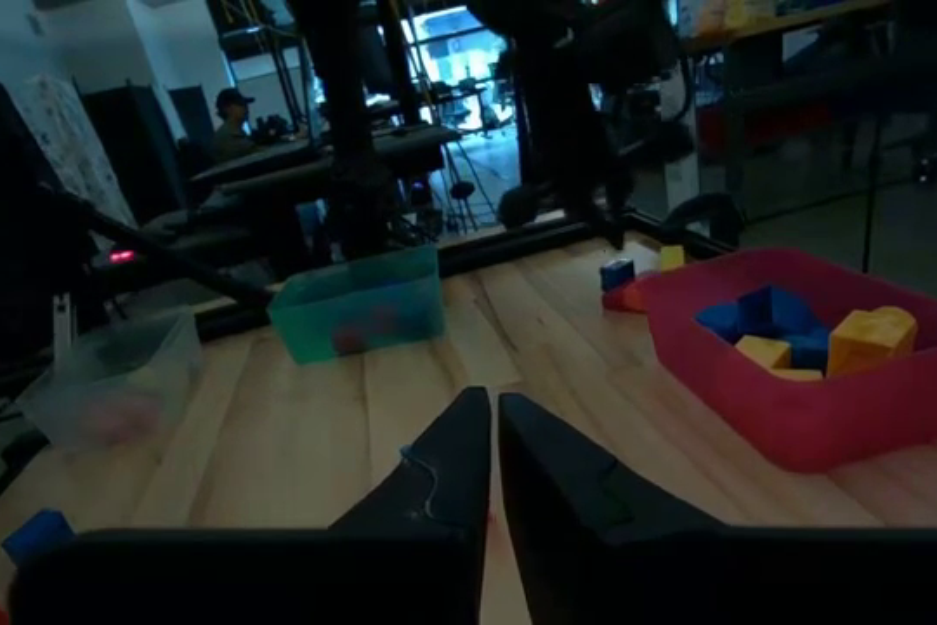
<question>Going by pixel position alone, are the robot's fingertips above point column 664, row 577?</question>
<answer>Yes.</answer>
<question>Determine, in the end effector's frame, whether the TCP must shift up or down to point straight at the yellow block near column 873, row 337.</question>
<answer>Down.</answer>
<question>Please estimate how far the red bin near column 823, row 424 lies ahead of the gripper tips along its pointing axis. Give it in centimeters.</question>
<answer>16.3 cm.</answer>
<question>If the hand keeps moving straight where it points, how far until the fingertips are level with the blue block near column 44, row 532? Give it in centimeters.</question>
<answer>20.9 cm.</answer>
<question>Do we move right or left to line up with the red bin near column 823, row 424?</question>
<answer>Right.</answer>
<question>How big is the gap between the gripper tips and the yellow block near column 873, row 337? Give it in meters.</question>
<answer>0.306 m.</answer>
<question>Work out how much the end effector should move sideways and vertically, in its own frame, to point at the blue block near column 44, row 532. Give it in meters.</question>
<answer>Left: 0.283 m and down: 0.216 m.</answer>
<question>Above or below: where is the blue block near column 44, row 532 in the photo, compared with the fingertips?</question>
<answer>Below.</answer>
